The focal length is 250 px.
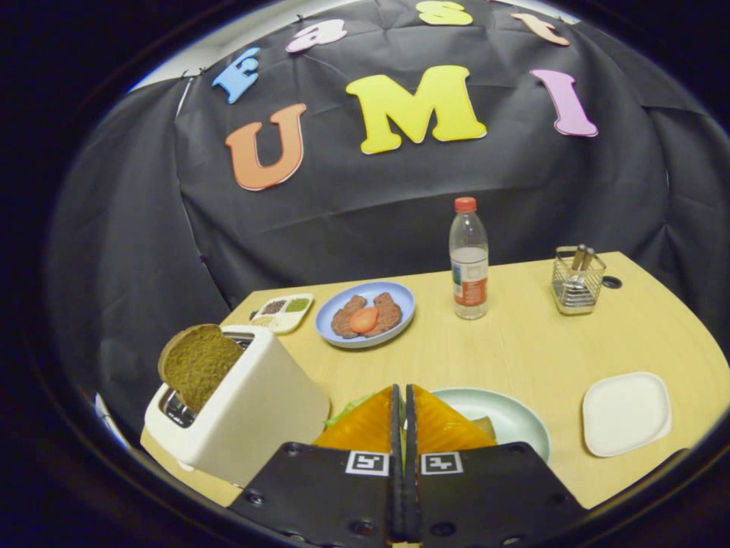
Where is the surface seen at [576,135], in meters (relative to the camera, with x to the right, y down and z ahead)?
(0.596, -0.496, 0.392)

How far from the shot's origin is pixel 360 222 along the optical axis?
0.71 metres

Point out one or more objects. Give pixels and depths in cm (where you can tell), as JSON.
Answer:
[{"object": "wooden table", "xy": [522, 350], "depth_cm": 29.5}, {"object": "white tray", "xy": [626, 412]}, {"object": "pale green plate", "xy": [515, 415], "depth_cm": 18.8}, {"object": "leafy greens", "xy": [343, 413]}, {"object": "blue plate", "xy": [401, 301], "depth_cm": 49.9}, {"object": "water bottle", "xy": [470, 258]}]

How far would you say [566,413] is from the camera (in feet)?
0.53

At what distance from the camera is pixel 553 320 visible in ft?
1.06

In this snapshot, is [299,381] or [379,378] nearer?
[299,381]

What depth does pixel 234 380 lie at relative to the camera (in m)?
0.17

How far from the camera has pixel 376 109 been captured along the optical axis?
552 millimetres

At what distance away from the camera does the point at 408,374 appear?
0.33m

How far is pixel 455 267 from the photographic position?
0.38m

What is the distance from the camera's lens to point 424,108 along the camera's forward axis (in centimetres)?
51.6

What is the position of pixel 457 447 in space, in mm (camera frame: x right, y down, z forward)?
(31, 77, 66)

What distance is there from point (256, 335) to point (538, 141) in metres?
0.81

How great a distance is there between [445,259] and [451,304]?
0.26 metres

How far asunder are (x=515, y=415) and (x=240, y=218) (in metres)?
0.93

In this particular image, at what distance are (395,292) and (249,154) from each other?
0.72 metres

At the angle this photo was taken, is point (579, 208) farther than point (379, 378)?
Yes

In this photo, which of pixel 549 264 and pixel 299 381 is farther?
pixel 549 264
